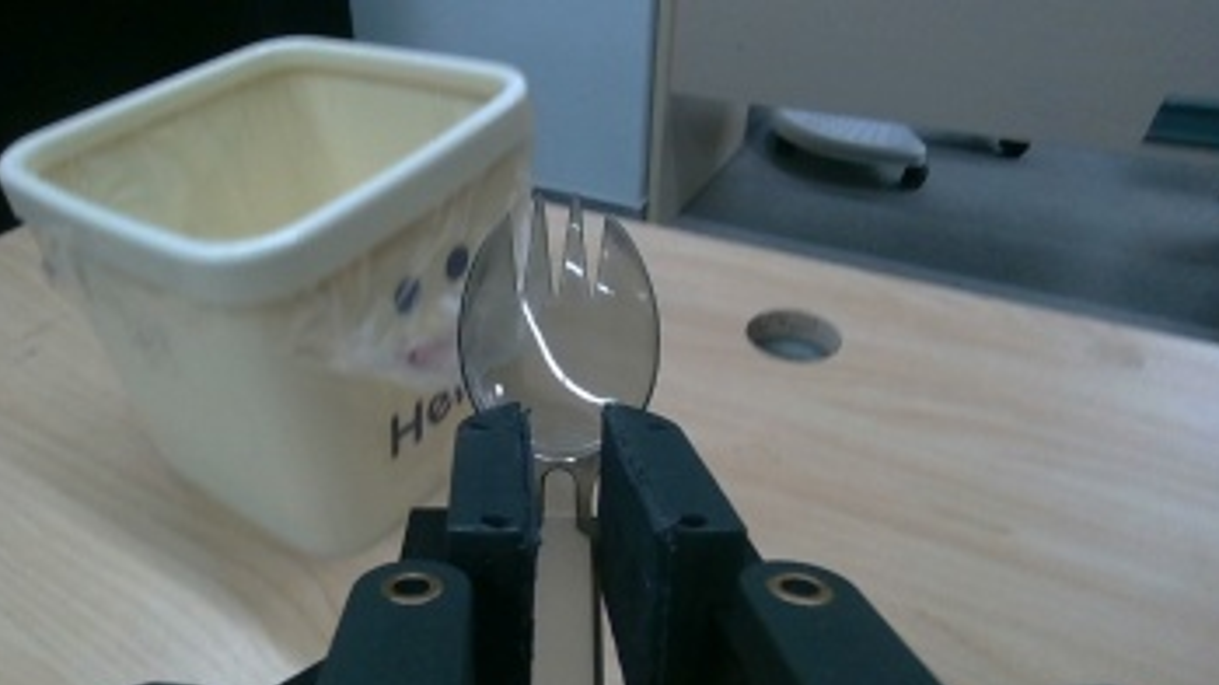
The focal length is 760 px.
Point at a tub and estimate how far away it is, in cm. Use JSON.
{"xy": [267, 281], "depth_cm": 22.2}
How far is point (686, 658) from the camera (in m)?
0.078
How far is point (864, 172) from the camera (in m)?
1.837
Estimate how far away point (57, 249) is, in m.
0.274
